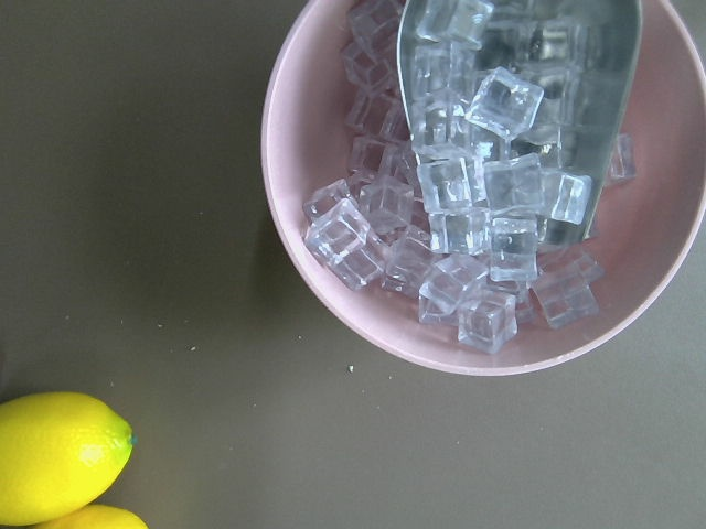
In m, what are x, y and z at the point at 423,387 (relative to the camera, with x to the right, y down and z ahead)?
(0.044, 0.080, 0.326)

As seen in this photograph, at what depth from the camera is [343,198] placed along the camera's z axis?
25.2 cm

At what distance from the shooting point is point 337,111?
282 millimetres

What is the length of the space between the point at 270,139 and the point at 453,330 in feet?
0.424

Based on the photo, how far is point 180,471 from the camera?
1.054 ft

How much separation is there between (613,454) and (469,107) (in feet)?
0.829

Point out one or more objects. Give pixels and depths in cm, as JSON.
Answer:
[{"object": "pink ice bowl", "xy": [370, 314], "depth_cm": 25.0}]

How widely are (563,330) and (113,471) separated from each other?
249mm

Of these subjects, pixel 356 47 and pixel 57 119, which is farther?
pixel 57 119

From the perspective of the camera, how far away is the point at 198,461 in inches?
12.66

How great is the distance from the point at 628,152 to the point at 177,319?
0.899 feet

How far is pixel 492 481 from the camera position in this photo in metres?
0.332

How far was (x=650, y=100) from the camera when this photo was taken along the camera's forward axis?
25.1 centimetres

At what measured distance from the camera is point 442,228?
239mm

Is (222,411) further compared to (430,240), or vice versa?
(222,411)

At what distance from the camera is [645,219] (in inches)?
10.17

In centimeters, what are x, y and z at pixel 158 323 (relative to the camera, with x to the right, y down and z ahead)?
(-12.1, 3.7, 31.5)

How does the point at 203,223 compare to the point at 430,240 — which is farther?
the point at 203,223
